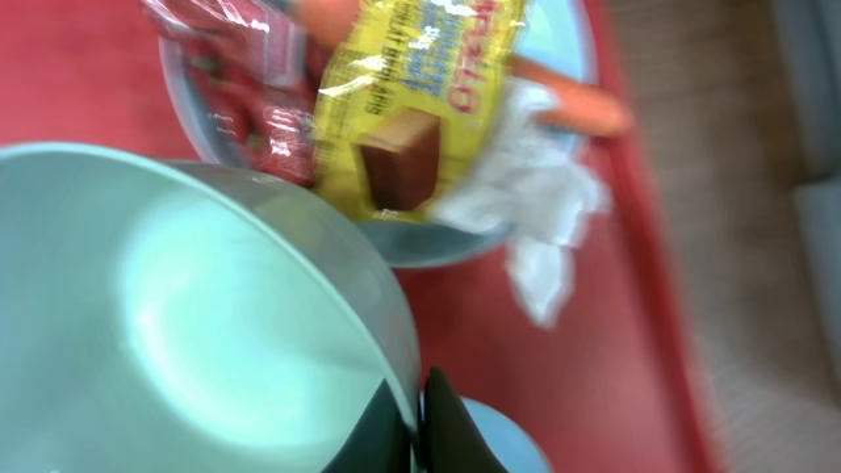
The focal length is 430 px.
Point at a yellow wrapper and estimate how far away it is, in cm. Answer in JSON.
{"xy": [415, 74], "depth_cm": 13.5}
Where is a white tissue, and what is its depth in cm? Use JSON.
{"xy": [530, 191], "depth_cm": 16.3}
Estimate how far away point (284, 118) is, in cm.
15.8
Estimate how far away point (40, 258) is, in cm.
10.6
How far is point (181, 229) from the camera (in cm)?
12.0
